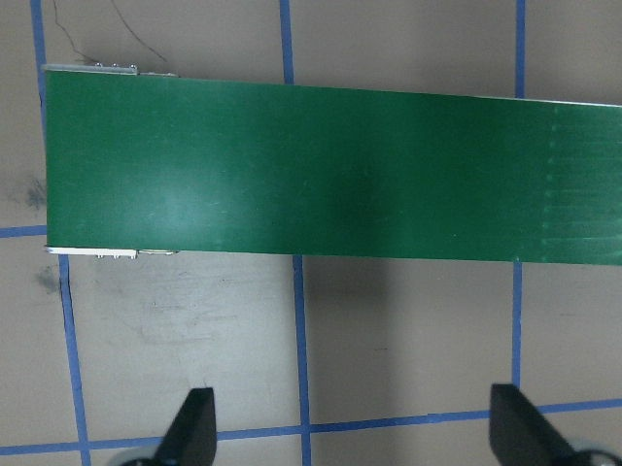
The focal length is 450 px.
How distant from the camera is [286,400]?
498mm

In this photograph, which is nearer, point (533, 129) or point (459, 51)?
point (533, 129)

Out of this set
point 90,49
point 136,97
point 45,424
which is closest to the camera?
point 136,97

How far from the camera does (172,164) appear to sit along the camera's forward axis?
395mm

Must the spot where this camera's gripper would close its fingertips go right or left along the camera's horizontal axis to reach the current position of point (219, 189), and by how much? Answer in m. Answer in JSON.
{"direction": "left", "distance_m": 0.098}

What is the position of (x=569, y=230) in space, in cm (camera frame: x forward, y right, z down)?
(42.7, 24.1, -0.2)

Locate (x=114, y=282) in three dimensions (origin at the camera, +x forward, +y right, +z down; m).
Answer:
(0.470, -0.211, 0.053)

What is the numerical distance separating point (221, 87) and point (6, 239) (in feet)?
0.910

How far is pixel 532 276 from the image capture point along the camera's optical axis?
19.74 inches

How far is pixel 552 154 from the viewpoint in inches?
16.50

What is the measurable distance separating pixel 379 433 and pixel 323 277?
0.633 feet

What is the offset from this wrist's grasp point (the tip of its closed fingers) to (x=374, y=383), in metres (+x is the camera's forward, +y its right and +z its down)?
(0.342, 0.055, 0.111)

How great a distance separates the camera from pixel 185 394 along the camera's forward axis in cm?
48.9

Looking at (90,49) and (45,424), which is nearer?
(90,49)

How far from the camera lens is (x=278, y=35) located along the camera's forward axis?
0.454 meters

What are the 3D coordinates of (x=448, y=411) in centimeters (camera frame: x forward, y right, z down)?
(51.3, 15.2, 20.5)

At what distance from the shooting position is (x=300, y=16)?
1.488 feet

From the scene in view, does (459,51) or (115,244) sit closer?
(115,244)

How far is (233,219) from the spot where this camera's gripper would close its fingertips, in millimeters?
268

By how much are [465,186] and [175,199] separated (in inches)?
10.39

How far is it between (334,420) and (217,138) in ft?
1.090

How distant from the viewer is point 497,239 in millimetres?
424

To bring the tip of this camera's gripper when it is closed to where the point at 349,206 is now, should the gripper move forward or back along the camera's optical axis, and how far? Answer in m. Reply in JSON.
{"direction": "forward", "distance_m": 0.251}

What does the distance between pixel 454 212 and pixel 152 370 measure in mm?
354

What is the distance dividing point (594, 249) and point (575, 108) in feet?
0.445

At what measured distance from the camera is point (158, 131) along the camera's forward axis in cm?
39.1

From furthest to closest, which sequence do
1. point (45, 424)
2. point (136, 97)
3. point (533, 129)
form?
1. point (45, 424)
2. point (533, 129)
3. point (136, 97)
